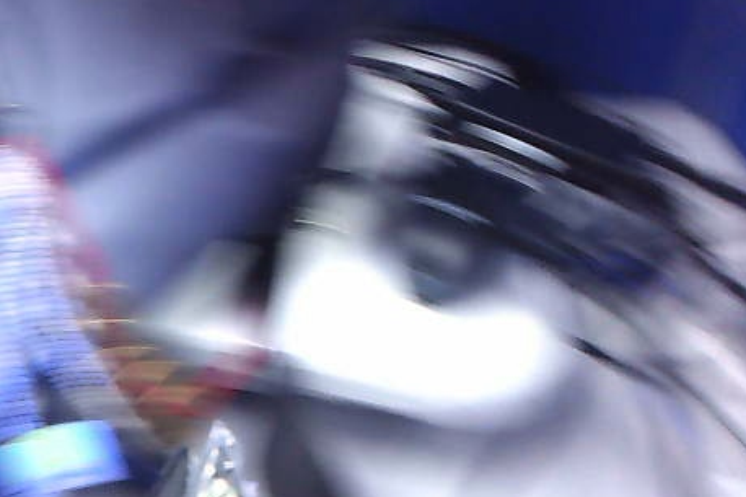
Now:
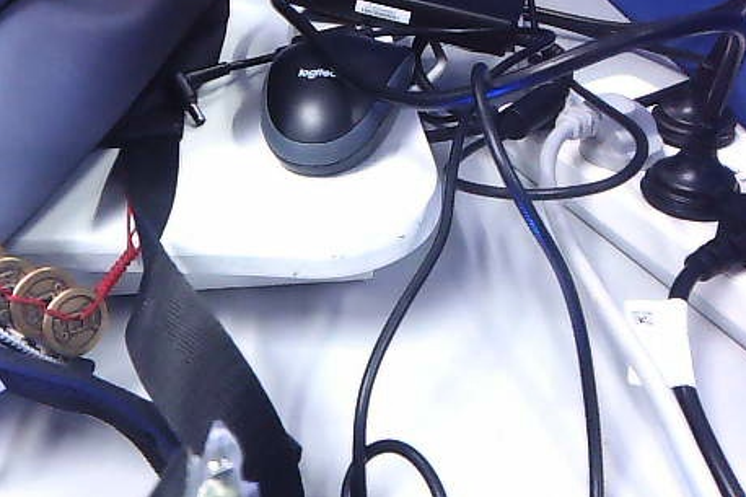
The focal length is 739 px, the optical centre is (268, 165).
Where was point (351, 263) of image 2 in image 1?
[467, 413]
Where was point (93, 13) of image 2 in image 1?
[256, 126]
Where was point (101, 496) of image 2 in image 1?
out of view
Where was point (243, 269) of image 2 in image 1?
[356, 397]
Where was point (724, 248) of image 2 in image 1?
out of view
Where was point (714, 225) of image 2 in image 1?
out of view
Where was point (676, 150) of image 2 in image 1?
out of view
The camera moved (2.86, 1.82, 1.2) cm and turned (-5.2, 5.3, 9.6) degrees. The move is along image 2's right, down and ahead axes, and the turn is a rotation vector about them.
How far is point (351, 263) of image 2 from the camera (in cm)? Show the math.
In image 1: (467, 413)
Lens distortion: small
With the camera's turn undone = (467, 413) rotated by (5.2, -5.3, -9.6) degrees = (423, 307)
Shift in x = 423 - 351 = 72 px
Pixels from centre = 423 - 268 = 155 px
Depth = (focal length * move right - pixels from centre * move ahead) / shift = (739 * 2.86 - 155 * 1.2) / 72 = (2113.54 - 186) / 72 = 1927.54 / 72 = 26.8 cm
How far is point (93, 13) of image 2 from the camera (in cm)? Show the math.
In image 1: (256, 126)
Lens distortion: small
With the camera's turn undone = (256, 126) rotated by (5.2, -5.3, -9.6) degrees = (175, 66)
Shift in x = 175 - 93 = 82 px
Pixels from centre = 175 - 268 = -93 px
Depth = (focal length * move right - pixels from centre * move ahead) / shift = (739 * 2.86 - (-93) * 1.2) / 82 = (2113.54 - (-111.6)) / 82 = 2225.14 / 82 = 27.1 cm
